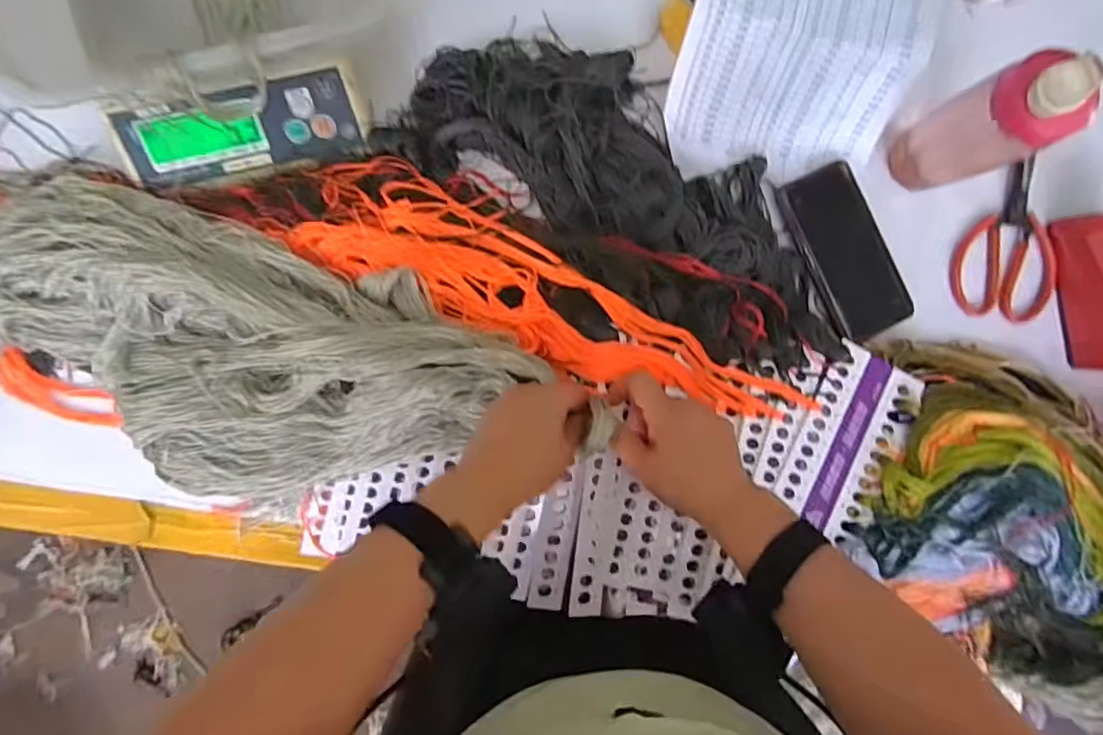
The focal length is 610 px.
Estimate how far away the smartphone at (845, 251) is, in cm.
59.3
